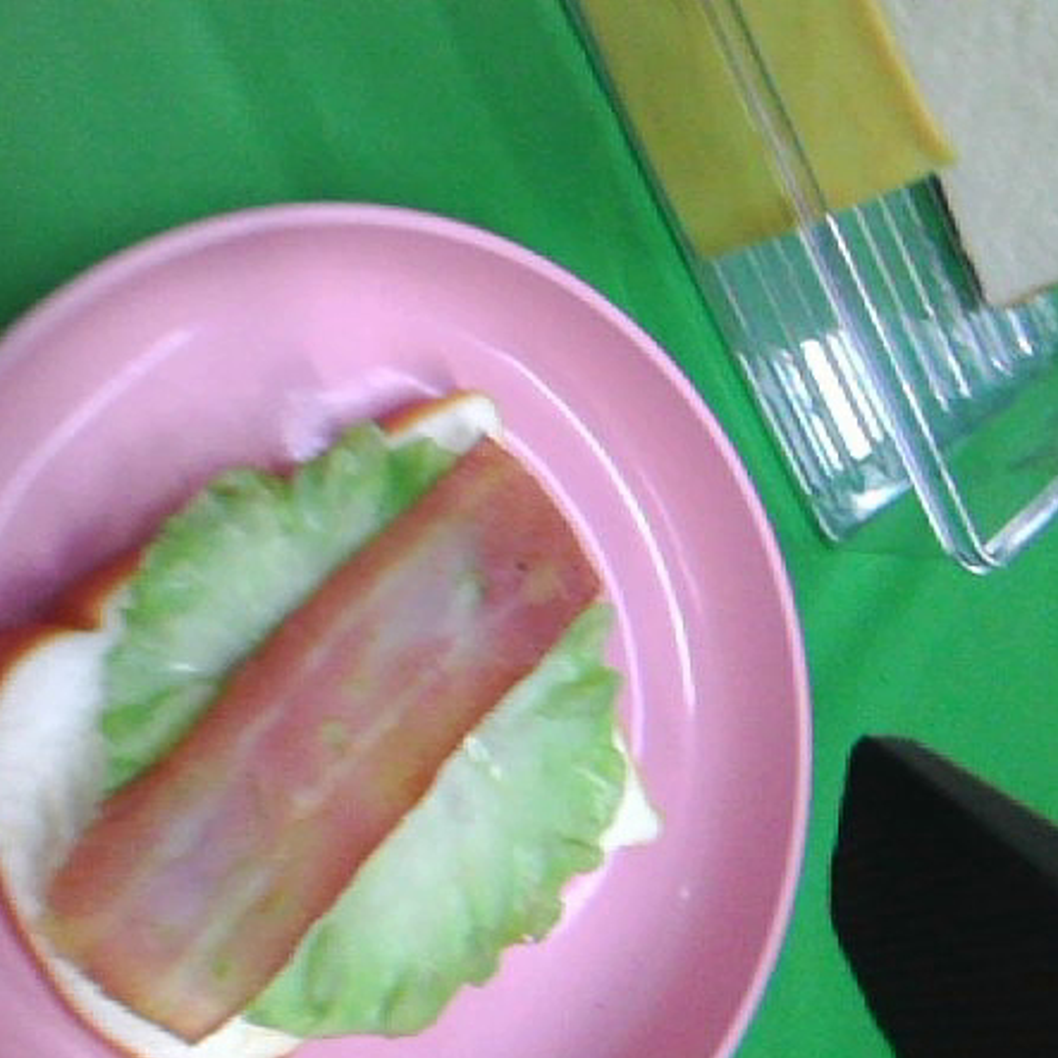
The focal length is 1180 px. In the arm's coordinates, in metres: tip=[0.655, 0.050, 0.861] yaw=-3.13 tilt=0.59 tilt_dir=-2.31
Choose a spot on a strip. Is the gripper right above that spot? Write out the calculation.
Strip: pixel (199, 875)
Spot straight below the gripper: (150, 719)
Offset right in the image ≈ 0.008 m
Offset up in the image ≈ -0.027 m
Image right, in the arm's axes = (cos(yaw), sin(yaw)) = (cos(-3.13), sin(-3.13)) = (-1.000, -0.012)
Image up, in the arm's axes = (-sin(yaw), cos(yaw)) = (0.012, -1.000)
Move = offset right × image right + offset up × image up = 0.008 × (-1.000, -0.012) + (-0.027) × (0.012, -1.000) = (-0.008, 0.027) m
New position = tip + move = (0.655, 0.050) + (-0.008, 0.027) = (0.647, 0.077) m
Distance to move = √((-0.008)² + 0.027²) = 0.028 m
Lined up (within 0.02 m)? 0.028 ≥ 0.02, so no
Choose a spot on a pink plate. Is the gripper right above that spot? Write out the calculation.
Pink plate: pixel (225, 342)
Spot straight below the gripper: (150, 719)
Offset right in the image ≈ 0.017 m
Offset up in the image ≈ 0.073 m
Image right, in the arm's axes = (cos(yaw), sin(yaw)) = (cos(-3.13), sin(-3.13)) = (-1.000, -0.012)
Image up, in the arm's axes = (-sin(yaw), cos(yaw)) = (0.012, -1.000)
Move = offset right × image right + offset up × image up = 0.017 × (-1.000, -0.012) + 0.073 × (0.012, -1.000) = (-0.016, -0.073) m
New position = tip + move = (0.655, 0.050) + (-0.016, -0.073) = (0.639, -0.023) m
Distance to move = √((-0.016)² + (-0.073)²) = 0.075 m
Lined up (within 0.02 m)? 0.075 ≥ 0.02, so no
